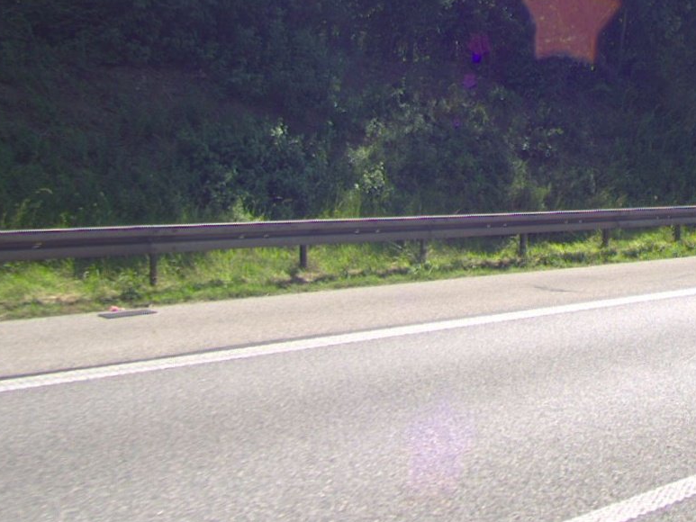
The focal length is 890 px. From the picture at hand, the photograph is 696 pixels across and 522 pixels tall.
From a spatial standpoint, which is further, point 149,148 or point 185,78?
point 185,78

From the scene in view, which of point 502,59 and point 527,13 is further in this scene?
point 502,59

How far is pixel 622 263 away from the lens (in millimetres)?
13513

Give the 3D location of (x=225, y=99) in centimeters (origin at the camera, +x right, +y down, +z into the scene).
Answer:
(-246, -315, 1822)

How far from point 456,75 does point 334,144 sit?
6.29 metres

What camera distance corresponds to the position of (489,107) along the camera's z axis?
22.0 metres

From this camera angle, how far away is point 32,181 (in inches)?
558

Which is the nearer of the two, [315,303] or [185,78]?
[315,303]

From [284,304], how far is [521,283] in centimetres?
320

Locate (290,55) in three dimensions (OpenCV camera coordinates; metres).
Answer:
(-1.27, -4.44, 19.93)

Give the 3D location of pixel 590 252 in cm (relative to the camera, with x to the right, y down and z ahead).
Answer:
(386, -12, 1400)

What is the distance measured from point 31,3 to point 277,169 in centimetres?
573

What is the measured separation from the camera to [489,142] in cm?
1981

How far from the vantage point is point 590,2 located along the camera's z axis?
2530cm

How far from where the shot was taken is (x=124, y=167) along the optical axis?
15318 millimetres

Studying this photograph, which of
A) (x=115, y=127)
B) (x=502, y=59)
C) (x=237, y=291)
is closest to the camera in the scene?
(x=237, y=291)

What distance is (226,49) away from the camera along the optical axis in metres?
19.3

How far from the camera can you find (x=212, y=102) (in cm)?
1755

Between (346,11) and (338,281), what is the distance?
1142 cm

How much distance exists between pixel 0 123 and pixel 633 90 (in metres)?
17.3

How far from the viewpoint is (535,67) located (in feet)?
76.2

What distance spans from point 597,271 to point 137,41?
10.9 metres

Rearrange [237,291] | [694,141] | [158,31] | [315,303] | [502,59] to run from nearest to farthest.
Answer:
[315,303]
[237,291]
[158,31]
[694,141]
[502,59]
